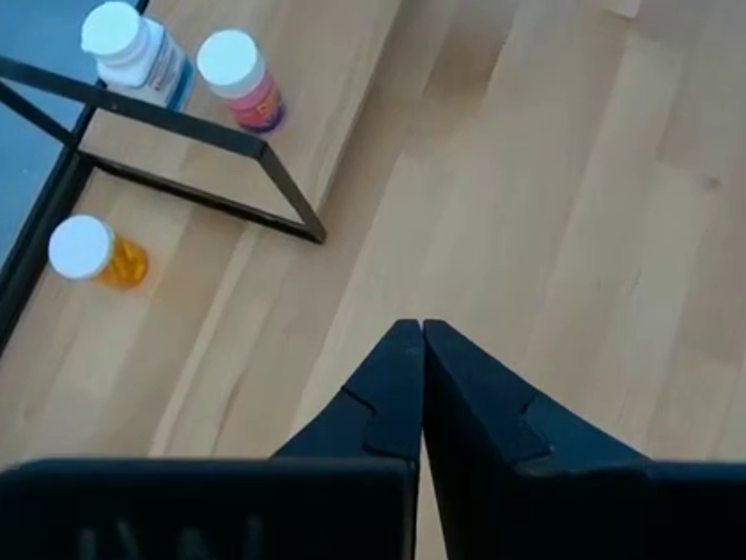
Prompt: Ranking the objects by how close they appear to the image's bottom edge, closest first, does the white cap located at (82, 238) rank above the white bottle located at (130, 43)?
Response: yes

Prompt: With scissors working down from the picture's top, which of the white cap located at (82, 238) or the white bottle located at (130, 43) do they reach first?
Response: the white bottle

